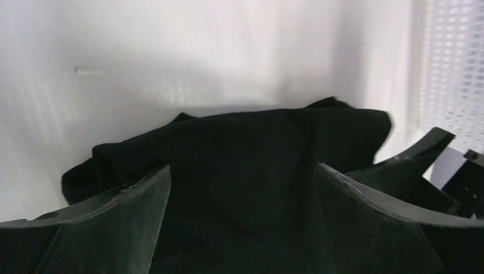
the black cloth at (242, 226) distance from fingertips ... 8.5 centimetres.
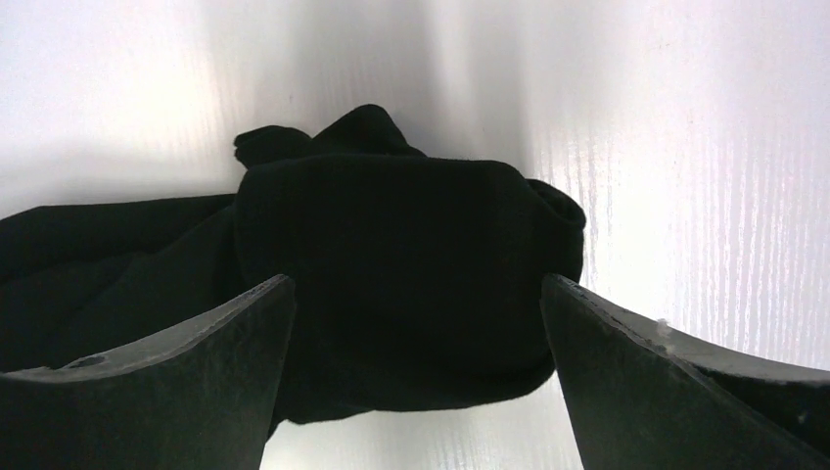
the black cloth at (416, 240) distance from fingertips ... 2.6 centimetres.
